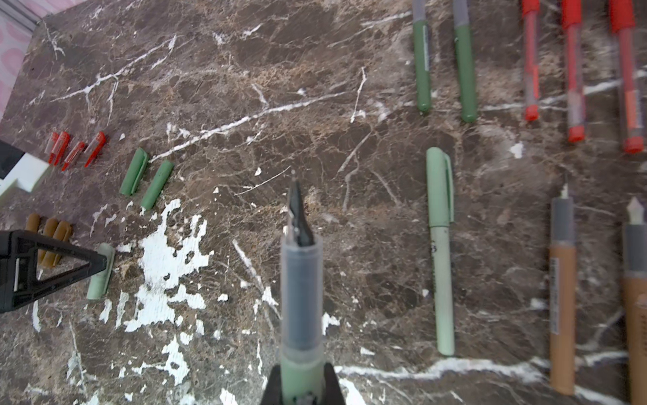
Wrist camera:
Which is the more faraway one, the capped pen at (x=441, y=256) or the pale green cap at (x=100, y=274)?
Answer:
the pale green cap
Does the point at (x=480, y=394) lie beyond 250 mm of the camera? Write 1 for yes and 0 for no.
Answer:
0
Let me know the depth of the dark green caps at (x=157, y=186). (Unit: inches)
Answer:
11.6 in
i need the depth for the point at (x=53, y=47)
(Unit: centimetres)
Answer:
46.9 cm
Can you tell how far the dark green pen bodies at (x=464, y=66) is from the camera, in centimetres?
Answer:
23.0 cm
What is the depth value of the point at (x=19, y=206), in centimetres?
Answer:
37.9 cm
